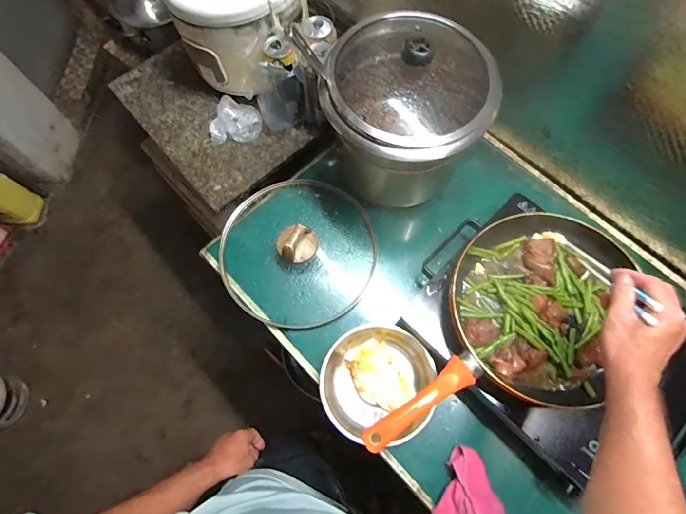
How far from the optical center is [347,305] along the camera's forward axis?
0.686 m

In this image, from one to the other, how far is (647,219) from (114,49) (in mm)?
1386

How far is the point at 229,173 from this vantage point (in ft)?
2.679

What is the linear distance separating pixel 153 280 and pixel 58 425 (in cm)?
63.1

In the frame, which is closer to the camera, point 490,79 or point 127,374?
point 490,79

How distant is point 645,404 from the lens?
1.218 ft

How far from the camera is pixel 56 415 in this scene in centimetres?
146.6

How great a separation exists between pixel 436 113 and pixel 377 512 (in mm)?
1243

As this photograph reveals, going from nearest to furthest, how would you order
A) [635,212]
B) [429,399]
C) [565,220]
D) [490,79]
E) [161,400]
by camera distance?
[429,399]
[490,79]
[565,220]
[635,212]
[161,400]

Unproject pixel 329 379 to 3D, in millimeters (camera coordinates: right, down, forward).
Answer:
(-23, 199, 634)

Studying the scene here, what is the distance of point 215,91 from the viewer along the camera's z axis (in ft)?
2.906

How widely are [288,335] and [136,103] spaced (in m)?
0.657

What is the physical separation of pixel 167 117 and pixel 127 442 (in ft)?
4.110

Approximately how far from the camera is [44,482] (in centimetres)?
147.3

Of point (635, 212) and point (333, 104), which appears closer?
point (333, 104)

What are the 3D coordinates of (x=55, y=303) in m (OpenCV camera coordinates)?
(-1.168, 0.191, 1.584)

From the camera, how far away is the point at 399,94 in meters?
0.540

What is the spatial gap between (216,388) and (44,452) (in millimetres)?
705

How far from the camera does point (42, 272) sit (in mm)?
1619

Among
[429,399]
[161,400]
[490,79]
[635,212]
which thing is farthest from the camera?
[161,400]

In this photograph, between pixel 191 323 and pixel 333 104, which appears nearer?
pixel 333 104

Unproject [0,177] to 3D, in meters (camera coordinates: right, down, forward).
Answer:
(-1.310, -0.305, 1.494)

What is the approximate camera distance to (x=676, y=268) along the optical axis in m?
0.723
